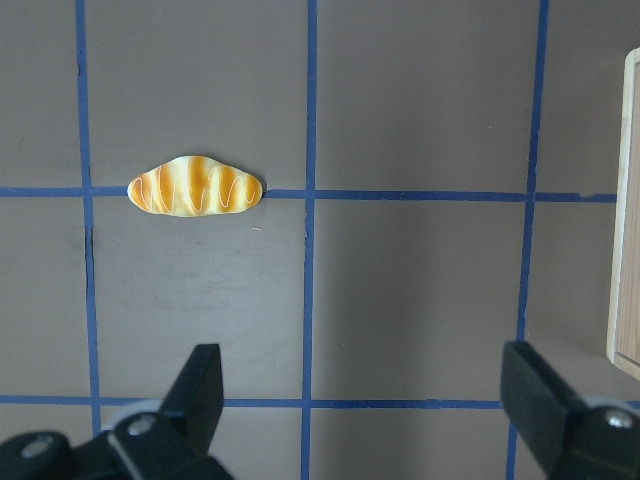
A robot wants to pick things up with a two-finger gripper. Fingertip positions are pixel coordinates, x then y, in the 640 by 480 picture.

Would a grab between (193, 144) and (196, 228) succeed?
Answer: Yes

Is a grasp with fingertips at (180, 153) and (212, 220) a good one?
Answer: Yes

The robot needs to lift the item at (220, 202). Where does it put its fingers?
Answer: [[192, 147], [203, 224]]

